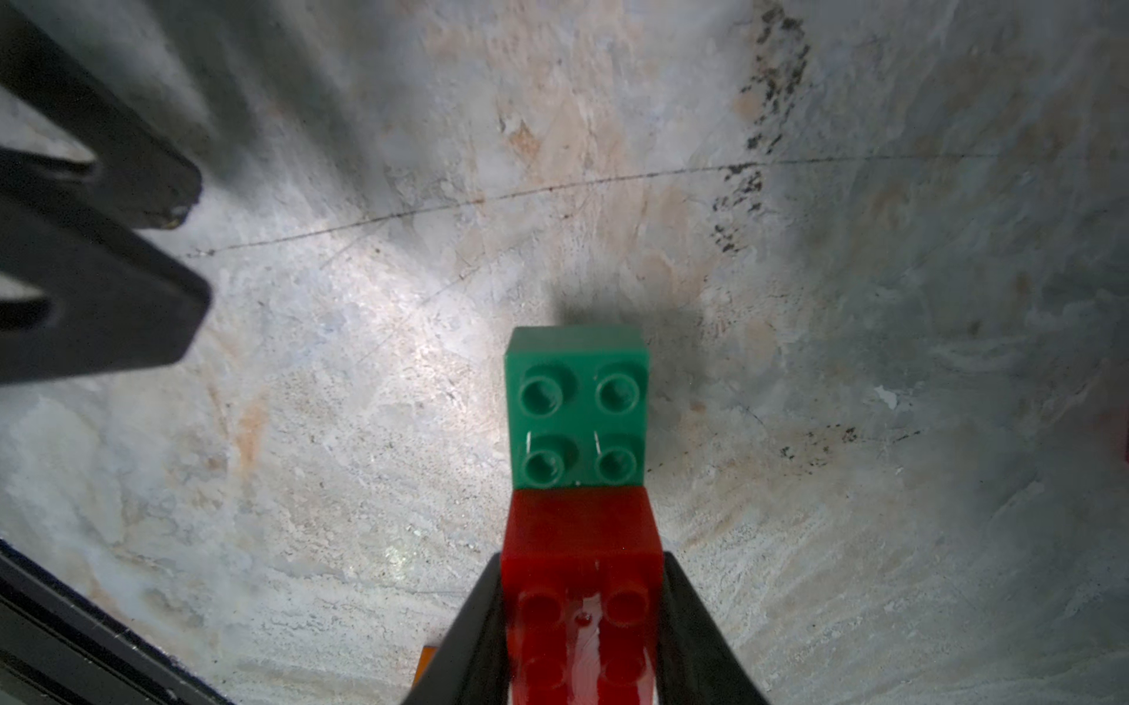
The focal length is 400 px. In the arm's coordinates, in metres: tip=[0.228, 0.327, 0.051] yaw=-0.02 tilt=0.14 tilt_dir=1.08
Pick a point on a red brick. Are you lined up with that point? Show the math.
Red brick: pixel (579, 530)
Spot straight below the gripper: (574, 575)
Gap right in the picture ≈ 0.001 m
Gap up in the picture ≈ 0.019 m
Picture right, in the arm's axes = (cos(yaw), sin(yaw)) = (cos(-0.02), sin(-0.02)) = (1.000, -0.020)
Picture up, in the arm's axes = (-sin(yaw), cos(yaw)) = (0.020, 1.000)
Move = gap right · picture right + gap up · picture up = 0.001 · (1.000, -0.020) + 0.019 · (0.020, 1.000) = (0.001, 0.019) m
New position = tip + move = (0.228, 0.327) + (0.001, 0.019) = (0.229, 0.346) m
Distance to move = √(0.001² + 0.019²) = 0.019 m
Lined up (within 0.02 m)? 0.019 < 0.02, so yes
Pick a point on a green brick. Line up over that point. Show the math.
Green brick: pixel (577, 408)
Spot straight below the gripper: (574, 575)
Gap right in the picture ≈ 0.001 m
Gap up in the picture ≈ 0.039 m
Picture right, in the arm's axes = (cos(yaw), sin(yaw)) = (cos(-0.02), sin(-0.02)) = (1.000, -0.020)
Picture up, in the arm's axes = (-sin(yaw), cos(yaw)) = (0.020, 1.000)
Move = gap right · picture right + gap up · picture up = 0.001 · (1.000, -0.020) + 0.039 · (0.020, 1.000) = (0.002, 0.039) m
New position = tip + move = (0.228, 0.327) + (0.002, 0.039) = (0.230, 0.366) m
Distance to move = √(0.002² + 0.039²) = 0.039 m
Lined up before moving (within 0.02 m)? 0.039 ≥ 0.02, so no
